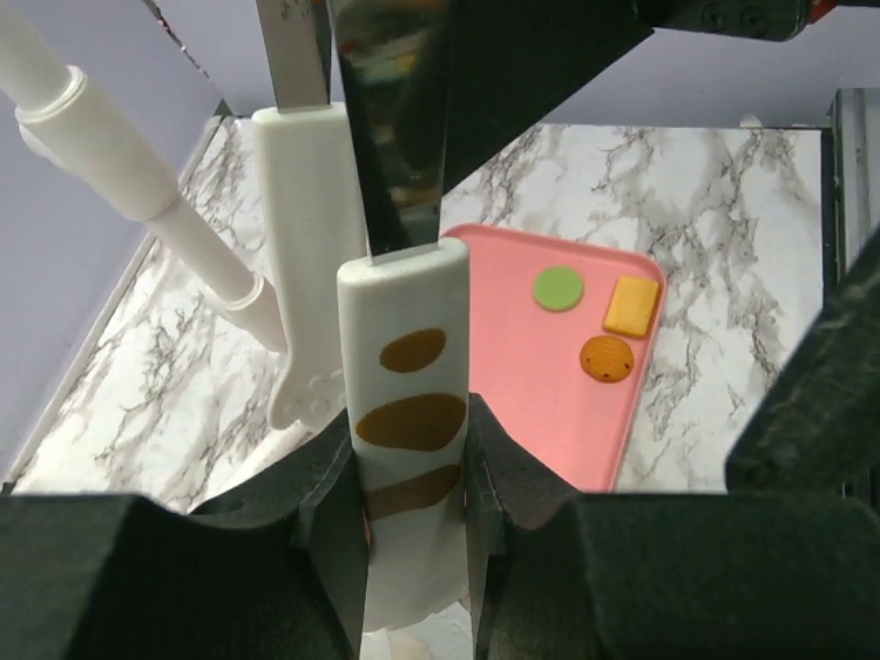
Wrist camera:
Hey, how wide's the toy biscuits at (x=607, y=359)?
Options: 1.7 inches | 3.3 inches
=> 1.7 inches
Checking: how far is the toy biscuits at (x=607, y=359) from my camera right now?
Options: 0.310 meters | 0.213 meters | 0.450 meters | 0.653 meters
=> 0.450 meters
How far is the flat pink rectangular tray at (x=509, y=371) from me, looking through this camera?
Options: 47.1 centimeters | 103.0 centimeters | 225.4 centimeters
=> 47.1 centimeters
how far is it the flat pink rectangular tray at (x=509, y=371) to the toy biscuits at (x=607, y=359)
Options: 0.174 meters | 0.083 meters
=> 0.083 meters
